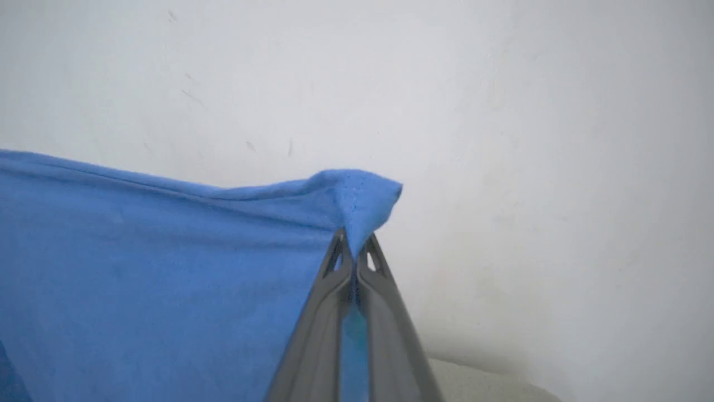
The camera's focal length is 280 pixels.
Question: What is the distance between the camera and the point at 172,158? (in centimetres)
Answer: 45.4 centimetres

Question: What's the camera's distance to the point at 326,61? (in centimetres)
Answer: 32.3 centimetres

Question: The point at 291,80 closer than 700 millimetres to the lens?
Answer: yes

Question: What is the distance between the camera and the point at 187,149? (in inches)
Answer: 17.2 inches

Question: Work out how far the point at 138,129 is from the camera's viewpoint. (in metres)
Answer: 0.441 metres

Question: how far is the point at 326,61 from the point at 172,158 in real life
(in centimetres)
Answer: 31.6 centimetres

